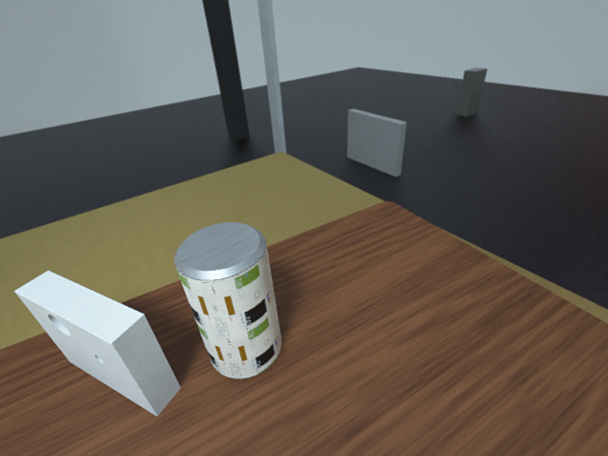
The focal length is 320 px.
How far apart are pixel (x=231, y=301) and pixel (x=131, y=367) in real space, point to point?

8.2 cm

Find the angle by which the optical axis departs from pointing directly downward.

56°

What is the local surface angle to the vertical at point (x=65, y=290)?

90°

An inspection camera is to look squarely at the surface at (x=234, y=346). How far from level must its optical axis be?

0°

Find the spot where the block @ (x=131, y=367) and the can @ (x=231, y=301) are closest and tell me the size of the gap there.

3.0 cm

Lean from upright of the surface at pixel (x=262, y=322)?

0°

